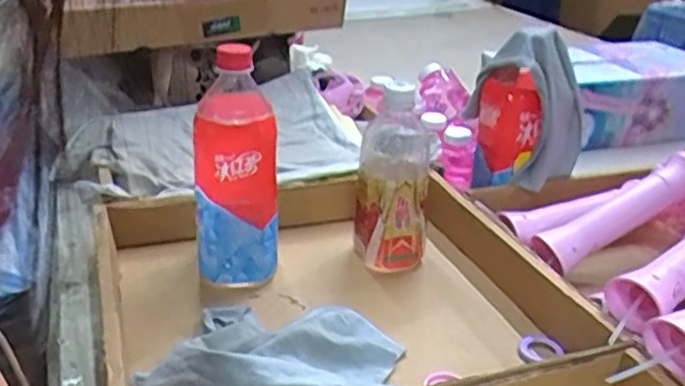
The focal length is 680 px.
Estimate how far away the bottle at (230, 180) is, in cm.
62.4
